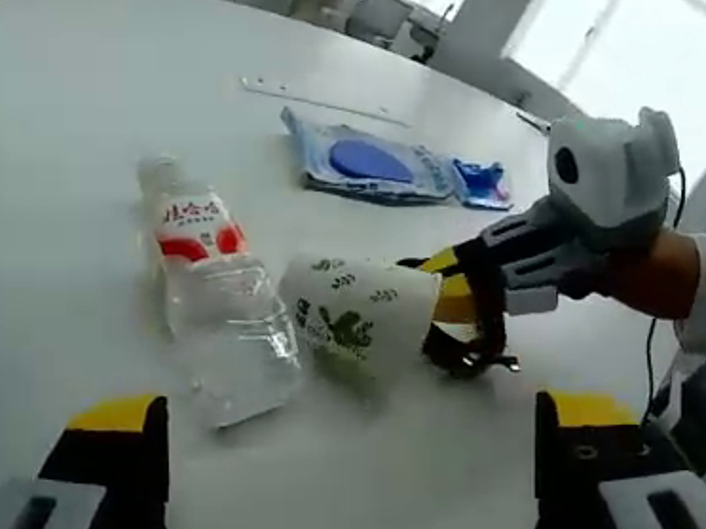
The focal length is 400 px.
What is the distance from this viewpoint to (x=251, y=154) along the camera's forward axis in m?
0.365

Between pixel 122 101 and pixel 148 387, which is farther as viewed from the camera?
pixel 122 101

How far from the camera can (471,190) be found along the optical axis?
0.536m

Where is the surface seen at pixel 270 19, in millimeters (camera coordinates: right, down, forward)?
(-208, -604, 846)

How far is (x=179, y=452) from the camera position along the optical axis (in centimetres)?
16.0

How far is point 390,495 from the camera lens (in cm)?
19.0

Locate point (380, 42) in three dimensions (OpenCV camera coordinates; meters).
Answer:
(0.208, -1.643, 2.644)

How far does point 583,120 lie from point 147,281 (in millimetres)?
279

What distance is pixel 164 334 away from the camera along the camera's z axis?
0.655 ft

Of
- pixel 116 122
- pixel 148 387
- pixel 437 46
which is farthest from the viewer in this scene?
pixel 437 46

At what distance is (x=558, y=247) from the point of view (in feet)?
0.751

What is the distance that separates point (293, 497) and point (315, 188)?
0.276 meters

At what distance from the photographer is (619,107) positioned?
6.535ft

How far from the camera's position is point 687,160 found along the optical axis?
1.667 meters

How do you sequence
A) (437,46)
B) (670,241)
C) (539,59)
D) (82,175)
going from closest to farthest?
1. (670,241)
2. (82,175)
3. (539,59)
4. (437,46)

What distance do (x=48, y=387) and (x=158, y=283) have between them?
83mm

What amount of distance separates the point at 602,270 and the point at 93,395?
0.934 feet

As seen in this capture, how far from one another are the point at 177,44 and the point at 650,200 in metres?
0.612

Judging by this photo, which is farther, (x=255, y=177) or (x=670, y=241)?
(x=255, y=177)

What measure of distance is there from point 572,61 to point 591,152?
9.116 ft

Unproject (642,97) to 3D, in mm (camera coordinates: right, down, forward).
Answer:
(1820, -987, 1849)

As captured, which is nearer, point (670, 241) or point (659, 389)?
point (670, 241)

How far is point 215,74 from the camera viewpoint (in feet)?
1.522
